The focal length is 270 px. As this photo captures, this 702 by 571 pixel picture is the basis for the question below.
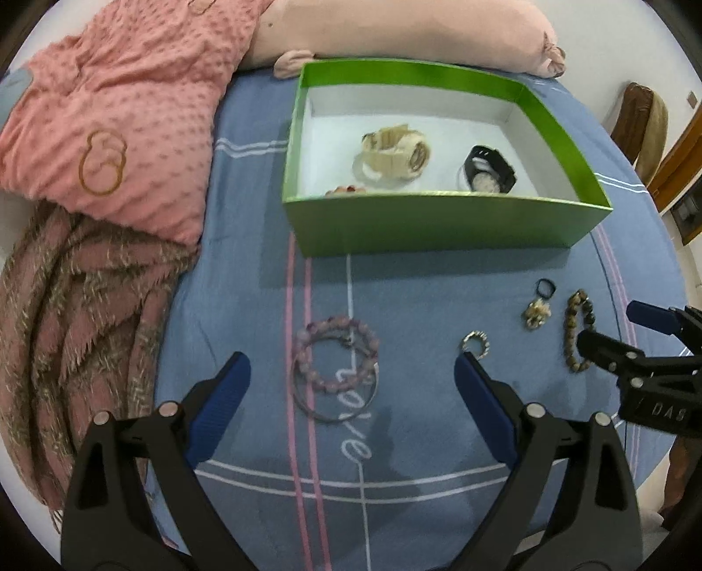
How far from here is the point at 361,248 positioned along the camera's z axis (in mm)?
203

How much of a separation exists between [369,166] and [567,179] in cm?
21.3

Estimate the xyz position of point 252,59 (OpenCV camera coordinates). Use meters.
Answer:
(-0.166, -0.370, 0.316)

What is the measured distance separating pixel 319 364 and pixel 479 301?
131mm

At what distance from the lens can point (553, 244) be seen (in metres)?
0.21

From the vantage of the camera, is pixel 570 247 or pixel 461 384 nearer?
pixel 461 384

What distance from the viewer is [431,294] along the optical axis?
199 millimetres

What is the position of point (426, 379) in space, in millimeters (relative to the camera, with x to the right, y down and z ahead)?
(53, 69, 175)

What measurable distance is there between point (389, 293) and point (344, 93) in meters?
0.23

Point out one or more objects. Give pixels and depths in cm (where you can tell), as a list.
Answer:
- long pink plush pillow (395, 31)
- silver bangle (335, 395)
- fringed brown throw (74, 307)
- red bead bracelet (346, 189)
- green box (438, 224): 17.5 cm
- cream watch (395, 151): 20.7 cm

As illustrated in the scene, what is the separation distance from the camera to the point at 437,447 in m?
0.15

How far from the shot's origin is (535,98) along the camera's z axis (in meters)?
0.21

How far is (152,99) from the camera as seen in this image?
0.17 m

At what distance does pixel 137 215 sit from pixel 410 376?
239 mm

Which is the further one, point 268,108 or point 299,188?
point 268,108

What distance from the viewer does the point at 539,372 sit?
17.1 cm

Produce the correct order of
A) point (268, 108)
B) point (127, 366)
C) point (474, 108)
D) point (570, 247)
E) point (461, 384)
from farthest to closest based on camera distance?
point (268, 108), point (474, 108), point (570, 247), point (127, 366), point (461, 384)

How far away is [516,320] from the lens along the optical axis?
0.621 feet
